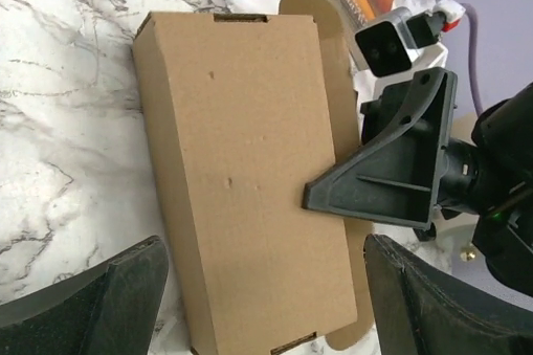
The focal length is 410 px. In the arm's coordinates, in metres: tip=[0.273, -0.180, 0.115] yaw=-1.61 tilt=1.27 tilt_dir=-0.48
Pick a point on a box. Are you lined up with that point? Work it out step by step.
Box: at (234, 88)
Going straight down, the gripper lands at: (107, 250)
Gap right in the picture ≈ 0.029 m
Gap up in the picture ≈ 0.081 m
Picture right, in the arm's axes = (cos(yaw), sin(yaw)) = (cos(-1.61), sin(-1.61)) = (-0.039, -0.999)
Picture up, in the arm's axes = (-sin(yaw), cos(yaw)) = (0.999, -0.039)
Move = gap right × picture right + gap up × picture up = 0.029 × (-0.039, -0.999) + 0.081 × (0.999, -0.039) = (0.080, -0.032) m
New position = tip + move = (0.273, -0.180) + (0.080, -0.032) = (0.353, -0.212) m
Length of the move = √(0.080² + (-0.032)²) = 0.086 m
Lined up (within 0.02 m)? 0.086 ≥ 0.02, so no
